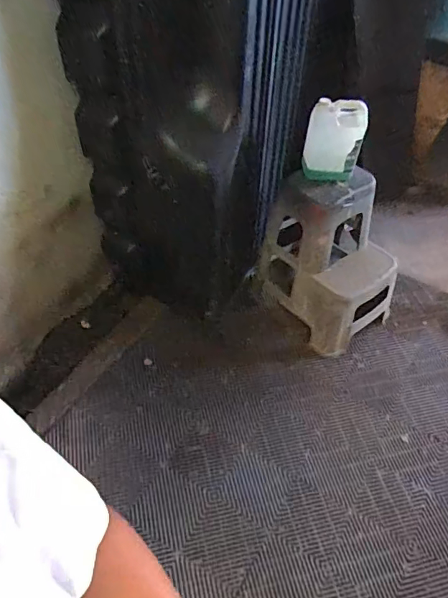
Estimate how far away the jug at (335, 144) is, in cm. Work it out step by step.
Edge pixels: (339, 99), (339, 181)
Physical size ≈ 30.2 cm
Size in pixels = 181 - 99 = 82 px
Focal length ≈ 480 px
Distance from the camera = focal length × physical size / size in pixels = 480 × 30.2 / 82 = 176.8 cm
